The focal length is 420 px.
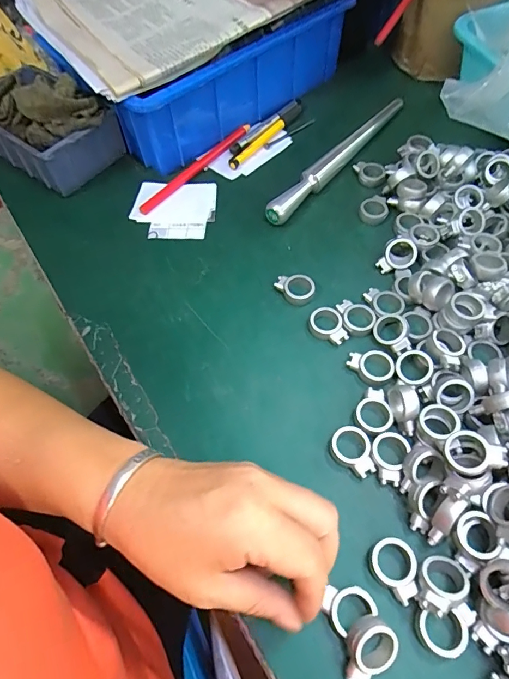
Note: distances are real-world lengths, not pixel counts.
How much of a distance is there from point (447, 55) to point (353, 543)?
0.533m

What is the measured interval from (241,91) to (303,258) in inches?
7.71

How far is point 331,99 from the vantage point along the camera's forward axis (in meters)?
0.503

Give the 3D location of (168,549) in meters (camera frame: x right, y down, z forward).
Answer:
(-0.040, 0.097, 0.196)

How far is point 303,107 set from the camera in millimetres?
490

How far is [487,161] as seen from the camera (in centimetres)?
40.9

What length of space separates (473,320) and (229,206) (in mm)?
246

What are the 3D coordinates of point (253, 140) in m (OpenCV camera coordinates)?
(-0.001, -0.215, 0.458)

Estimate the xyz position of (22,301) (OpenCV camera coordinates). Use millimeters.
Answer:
(-731, -121, 1332)

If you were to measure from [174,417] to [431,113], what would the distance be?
1.490ft

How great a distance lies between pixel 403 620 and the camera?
9.54 inches

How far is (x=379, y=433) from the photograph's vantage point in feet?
0.956

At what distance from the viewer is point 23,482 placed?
0.234m

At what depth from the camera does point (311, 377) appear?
32.4 cm

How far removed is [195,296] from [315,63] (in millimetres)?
313

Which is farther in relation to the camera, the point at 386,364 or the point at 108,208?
the point at 108,208

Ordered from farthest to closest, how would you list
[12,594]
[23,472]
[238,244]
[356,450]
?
[238,244]
[356,450]
[23,472]
[12,594]

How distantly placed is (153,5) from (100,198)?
0.202 meters

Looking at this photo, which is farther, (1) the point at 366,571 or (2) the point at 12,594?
(1) the point at 366,571

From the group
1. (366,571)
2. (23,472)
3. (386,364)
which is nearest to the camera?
(23,472)

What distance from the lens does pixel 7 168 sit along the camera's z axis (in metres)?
0.480

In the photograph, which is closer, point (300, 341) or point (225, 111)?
point (300, 341)

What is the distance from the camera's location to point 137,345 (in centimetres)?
33.8
